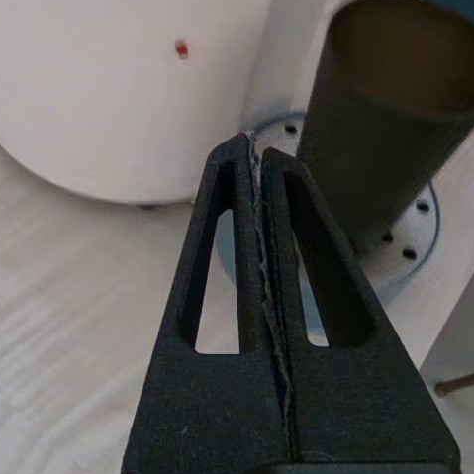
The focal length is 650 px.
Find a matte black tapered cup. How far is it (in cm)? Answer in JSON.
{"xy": [413, 71], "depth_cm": 30.9}
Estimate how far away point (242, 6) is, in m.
0.278
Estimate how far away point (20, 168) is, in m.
0.403
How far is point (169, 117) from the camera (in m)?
0.319
